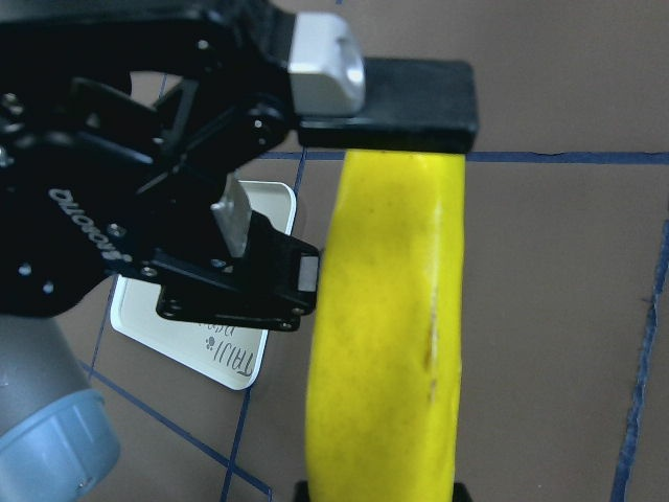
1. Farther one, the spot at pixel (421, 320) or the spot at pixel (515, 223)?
the spot at pixel (515, 223)
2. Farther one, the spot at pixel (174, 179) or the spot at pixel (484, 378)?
the spot at pixel (484, 378)
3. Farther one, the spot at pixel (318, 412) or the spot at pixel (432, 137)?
the spot at pixel (318, 412)
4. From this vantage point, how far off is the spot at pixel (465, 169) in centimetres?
roughly 47.3 cm
